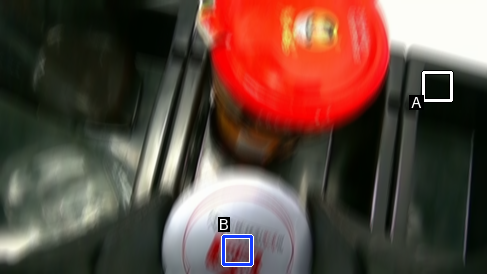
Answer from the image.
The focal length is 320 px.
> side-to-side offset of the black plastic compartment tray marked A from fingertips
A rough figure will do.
For the black plastic compartment tray marked A: 121 mm right.
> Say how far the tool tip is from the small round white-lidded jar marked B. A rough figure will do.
The fingertips are 27 mm from the small round white-lidded jar marked B.
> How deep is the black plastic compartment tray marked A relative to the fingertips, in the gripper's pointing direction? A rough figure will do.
Roughly 78 mm.
